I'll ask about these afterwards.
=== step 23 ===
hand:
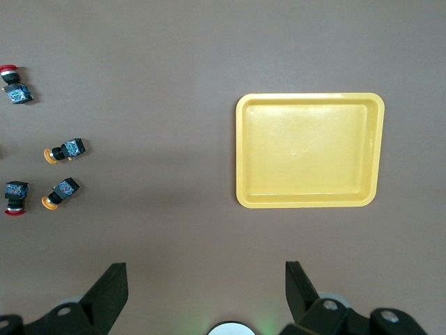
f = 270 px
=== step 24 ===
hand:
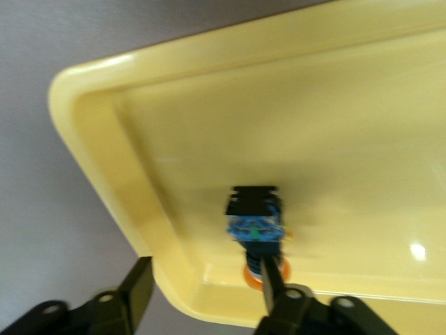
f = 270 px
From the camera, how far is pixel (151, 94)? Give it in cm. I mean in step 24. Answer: 16.9 cm
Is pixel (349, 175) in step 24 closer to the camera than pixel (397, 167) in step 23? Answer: yes
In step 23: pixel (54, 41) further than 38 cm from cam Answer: yes
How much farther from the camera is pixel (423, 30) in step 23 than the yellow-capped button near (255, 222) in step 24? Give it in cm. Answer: 41.9 cm
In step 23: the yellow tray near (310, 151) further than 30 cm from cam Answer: yes
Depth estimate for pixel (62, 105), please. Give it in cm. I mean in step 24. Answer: 15.5 cm
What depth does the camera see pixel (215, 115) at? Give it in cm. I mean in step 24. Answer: 16.7 cm
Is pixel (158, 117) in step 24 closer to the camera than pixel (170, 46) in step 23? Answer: yes
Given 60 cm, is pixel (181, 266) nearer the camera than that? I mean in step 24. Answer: yes
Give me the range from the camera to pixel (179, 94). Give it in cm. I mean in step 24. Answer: 16.4 cm
